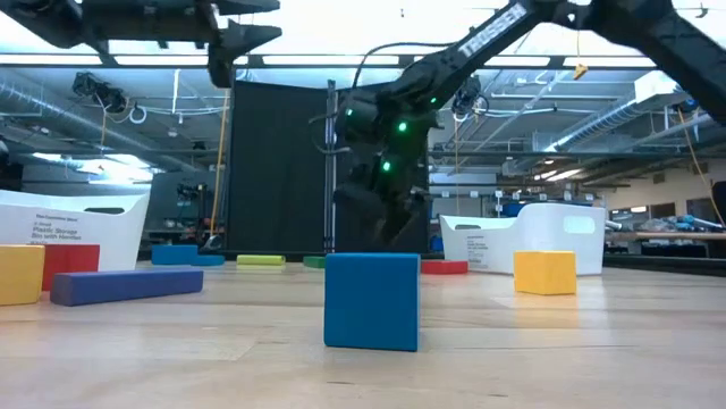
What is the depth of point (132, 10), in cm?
40.8
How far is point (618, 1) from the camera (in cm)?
42.1
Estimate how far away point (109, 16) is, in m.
0.406
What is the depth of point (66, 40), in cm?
42.7
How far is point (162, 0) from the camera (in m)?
0.412
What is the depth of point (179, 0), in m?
0.415
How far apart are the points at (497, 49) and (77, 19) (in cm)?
51.2
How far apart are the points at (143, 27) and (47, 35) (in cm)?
10.6
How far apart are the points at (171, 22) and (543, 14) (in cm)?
45.7
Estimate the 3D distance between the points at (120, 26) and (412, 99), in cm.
35.5
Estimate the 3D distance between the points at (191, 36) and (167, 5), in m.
0.038
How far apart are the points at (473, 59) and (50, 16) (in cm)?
48.8
